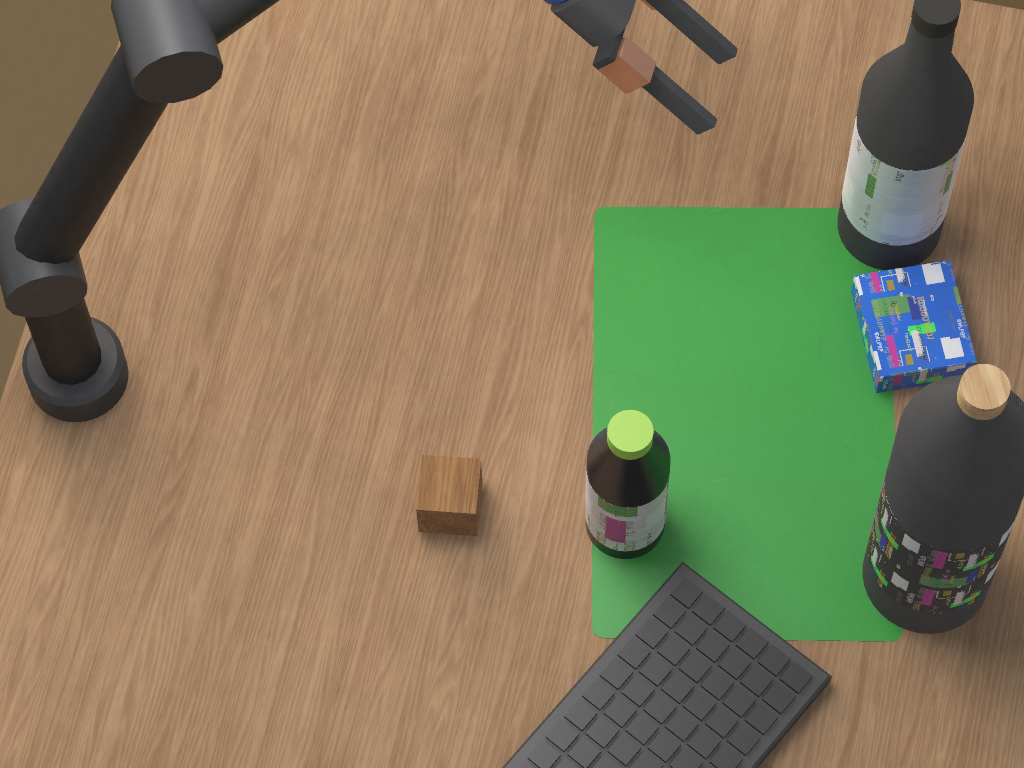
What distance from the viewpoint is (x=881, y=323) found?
2.101 metres

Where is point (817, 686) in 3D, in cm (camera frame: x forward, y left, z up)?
(200.2, -20.7, -20.5)

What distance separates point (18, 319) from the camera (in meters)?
3.196

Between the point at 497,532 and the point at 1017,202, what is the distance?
46.0cm

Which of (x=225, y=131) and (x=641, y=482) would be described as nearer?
(x=641, y=482)

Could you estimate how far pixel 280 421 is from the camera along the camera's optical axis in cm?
210.6

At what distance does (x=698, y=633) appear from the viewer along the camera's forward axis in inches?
79.37

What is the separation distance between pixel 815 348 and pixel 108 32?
4.737 feet

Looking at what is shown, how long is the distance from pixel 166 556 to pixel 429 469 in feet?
0.639

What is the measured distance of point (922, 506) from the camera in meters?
1.849

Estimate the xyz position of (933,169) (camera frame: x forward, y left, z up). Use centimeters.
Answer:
(201.5, -28.7, 14.6)

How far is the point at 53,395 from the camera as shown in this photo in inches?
81.81

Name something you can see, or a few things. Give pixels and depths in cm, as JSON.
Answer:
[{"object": "bottle", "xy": [627, 486], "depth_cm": 195.1}]

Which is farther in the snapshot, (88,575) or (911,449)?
(88,575)

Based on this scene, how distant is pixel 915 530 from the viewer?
6.184 feet

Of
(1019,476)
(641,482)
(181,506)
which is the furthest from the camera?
(181,506)

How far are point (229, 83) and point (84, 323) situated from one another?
283mm

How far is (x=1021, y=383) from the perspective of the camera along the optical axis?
6.924 ft
